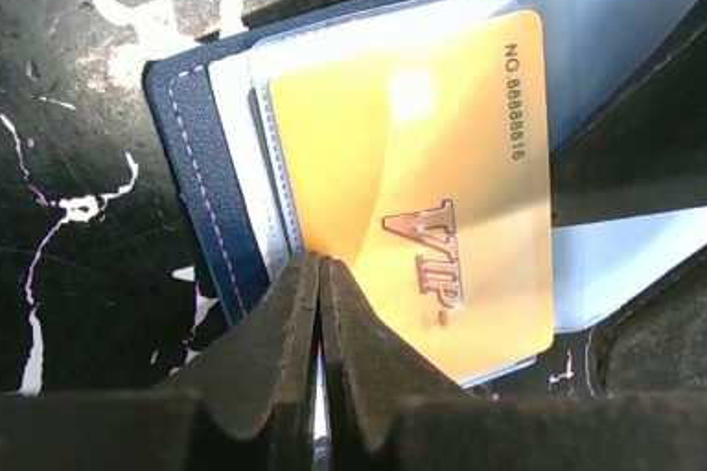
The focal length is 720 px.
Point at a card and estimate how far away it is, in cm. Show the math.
Position in the image: (411, 140)
Edges: (298, 230), (547, 187)
Size in pixels = sqrt((547 - 298)^2 + (230 - 187)^2) = 253 px
Actual size ≈ 5.4 cm
Depth = focal length * actual size / size in pixels = 720 * 5.4 / 253 = 15.4 cm
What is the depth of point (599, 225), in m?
0.18
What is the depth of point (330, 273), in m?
0.13
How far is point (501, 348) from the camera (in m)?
0.17
